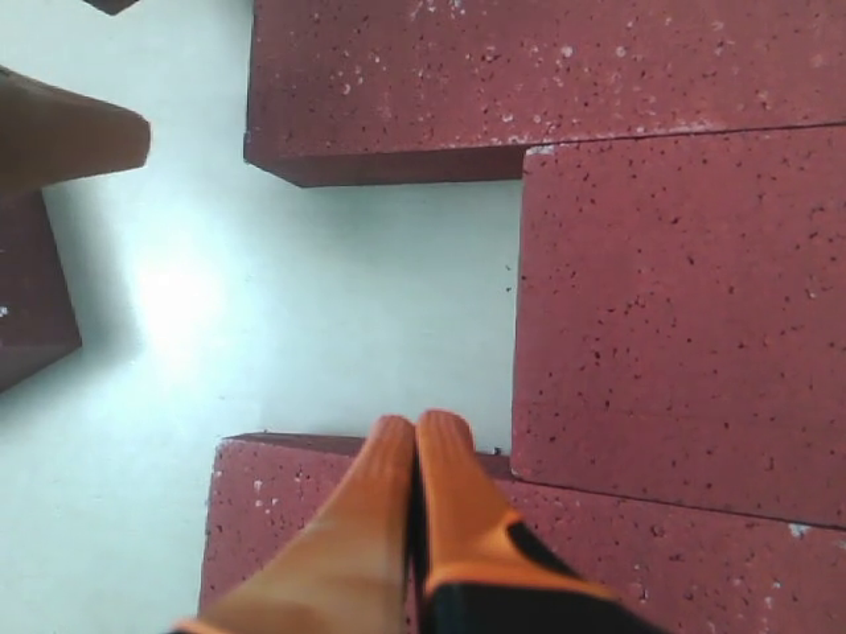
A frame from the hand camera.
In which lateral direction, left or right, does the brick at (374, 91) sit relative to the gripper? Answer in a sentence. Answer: It's left for the brick at (374, 91).
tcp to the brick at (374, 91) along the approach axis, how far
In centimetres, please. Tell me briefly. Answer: 18.1 centimeters forward.
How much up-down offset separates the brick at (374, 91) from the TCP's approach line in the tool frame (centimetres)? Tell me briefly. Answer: Target offset 5.4 centimeters up.
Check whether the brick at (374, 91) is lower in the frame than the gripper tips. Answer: No.
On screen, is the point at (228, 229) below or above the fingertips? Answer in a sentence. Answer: The point at (228, 229) appears above the fingertips in the photo.
